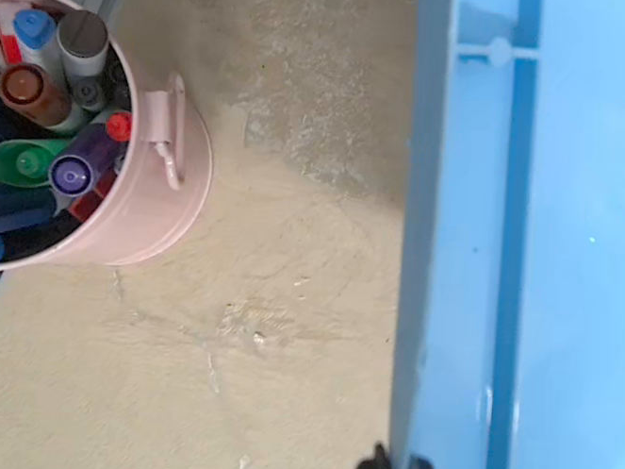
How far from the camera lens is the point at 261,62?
1.122 feet

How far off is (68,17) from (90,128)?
0.035 meters

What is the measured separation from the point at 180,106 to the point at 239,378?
135 millimetres

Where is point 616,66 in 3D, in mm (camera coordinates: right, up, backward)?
(53, 27, -102)

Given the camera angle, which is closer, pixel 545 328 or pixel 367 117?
pixel 545 328

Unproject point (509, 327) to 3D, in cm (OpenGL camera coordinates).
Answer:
(3.3, -1.4, -10.6)

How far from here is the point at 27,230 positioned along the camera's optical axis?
237 millimetres

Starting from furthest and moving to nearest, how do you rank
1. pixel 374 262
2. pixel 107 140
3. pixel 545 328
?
pixel 374 262 → pixel 107 140 → pixel 545 328

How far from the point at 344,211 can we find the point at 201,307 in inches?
3.34

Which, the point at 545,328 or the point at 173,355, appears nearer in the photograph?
the point at 545,328

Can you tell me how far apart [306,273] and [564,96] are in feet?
0.802

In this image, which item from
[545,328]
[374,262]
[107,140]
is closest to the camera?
[545,328]

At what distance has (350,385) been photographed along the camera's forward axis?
33.2cm

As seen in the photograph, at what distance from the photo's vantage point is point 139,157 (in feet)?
0.778

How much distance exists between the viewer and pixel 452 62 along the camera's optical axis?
0.082 metres

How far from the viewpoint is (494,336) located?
0.107 metres

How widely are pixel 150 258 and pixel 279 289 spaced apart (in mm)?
67

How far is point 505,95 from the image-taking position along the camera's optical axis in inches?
3.72

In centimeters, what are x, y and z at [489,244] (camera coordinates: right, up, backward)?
(2.9, -0.1, -10.1)

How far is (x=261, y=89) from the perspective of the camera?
34.1 centimetres

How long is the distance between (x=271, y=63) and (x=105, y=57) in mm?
129

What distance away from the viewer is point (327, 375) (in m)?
0.334
